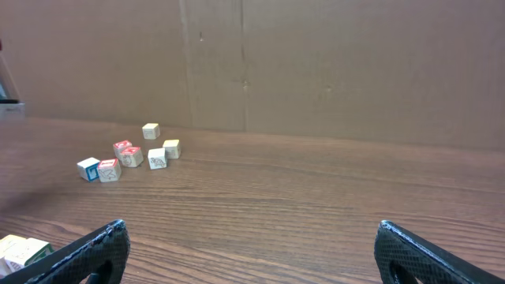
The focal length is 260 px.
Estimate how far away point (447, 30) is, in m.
0.465
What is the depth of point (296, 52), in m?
0.548
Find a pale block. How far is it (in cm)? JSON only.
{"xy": [87, 166], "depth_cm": 45.6}
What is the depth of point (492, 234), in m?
0.329
